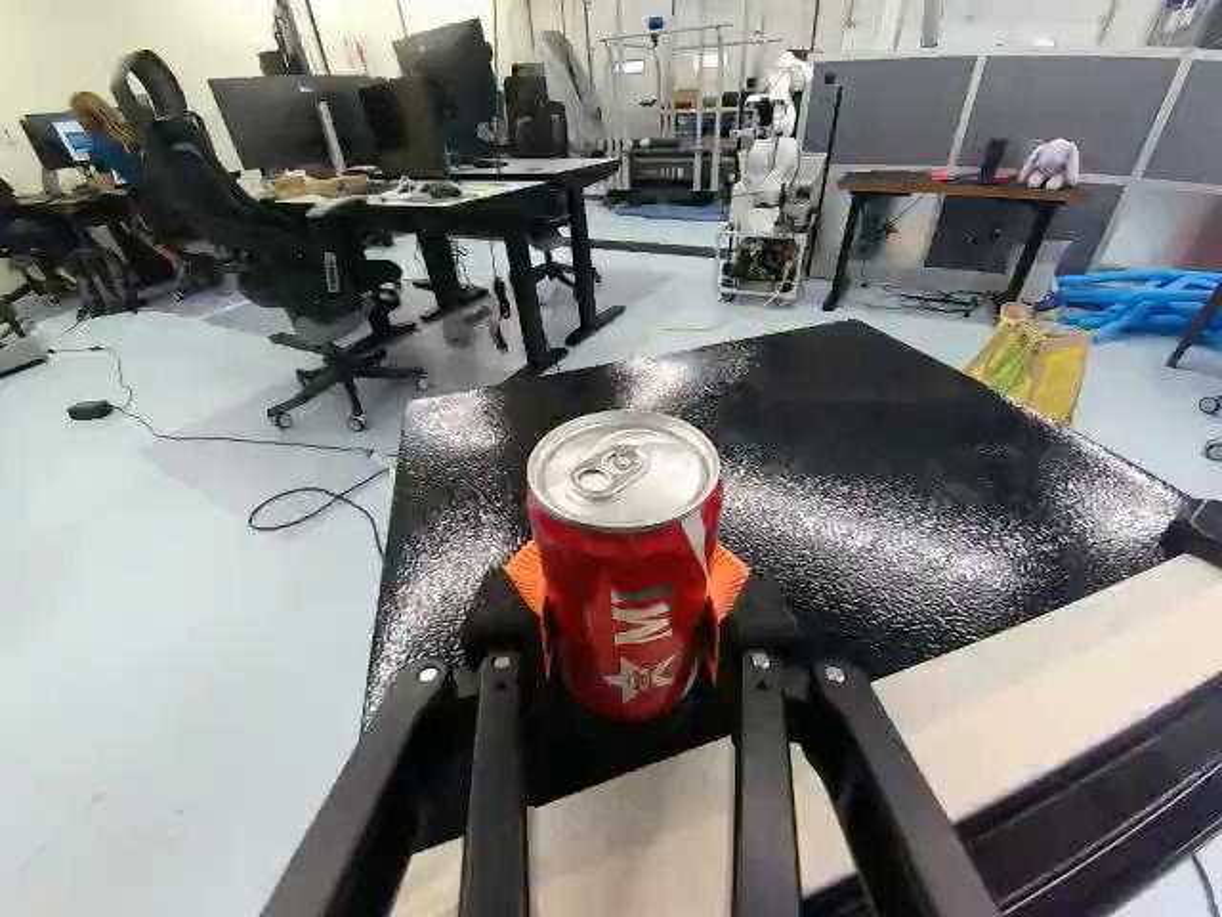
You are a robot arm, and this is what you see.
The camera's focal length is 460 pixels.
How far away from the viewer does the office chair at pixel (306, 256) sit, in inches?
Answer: 59.1 in
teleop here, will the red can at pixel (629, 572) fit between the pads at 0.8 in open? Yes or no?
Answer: no
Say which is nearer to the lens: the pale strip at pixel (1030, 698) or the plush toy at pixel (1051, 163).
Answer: the pale strip
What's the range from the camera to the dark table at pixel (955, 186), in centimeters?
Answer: 218.8 cm
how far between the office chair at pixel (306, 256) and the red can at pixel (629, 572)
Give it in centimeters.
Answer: 190.3 cm
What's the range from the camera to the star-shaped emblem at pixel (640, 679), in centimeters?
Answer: 15.4 cm
